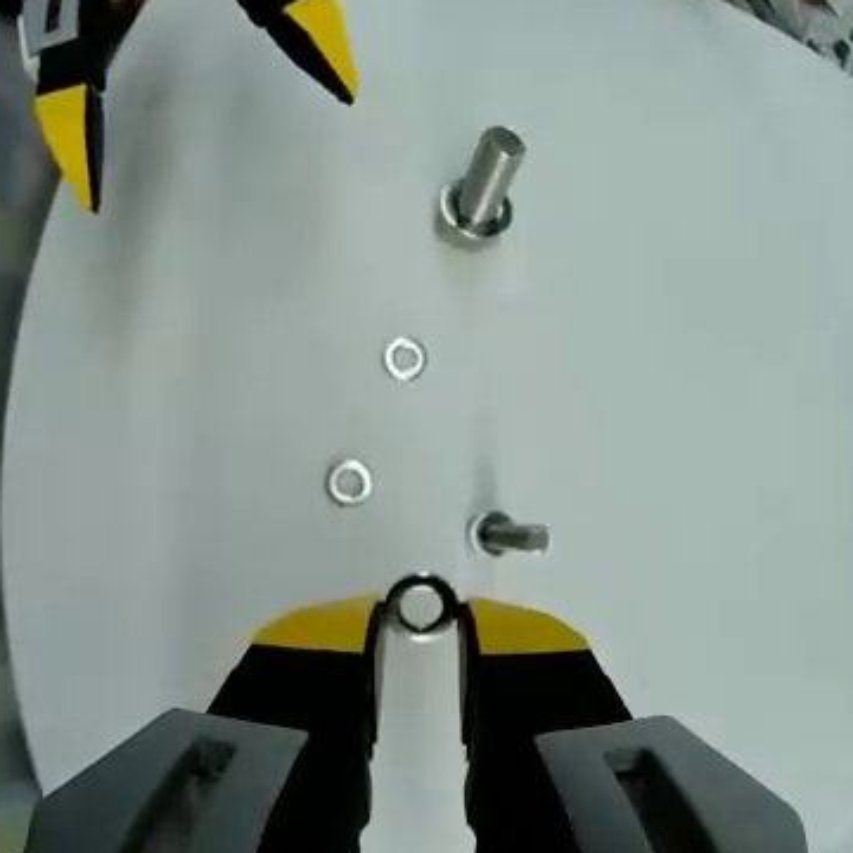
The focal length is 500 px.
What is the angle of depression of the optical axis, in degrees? 77 degrees
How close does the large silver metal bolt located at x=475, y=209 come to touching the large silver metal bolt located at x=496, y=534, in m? 0.12 metres
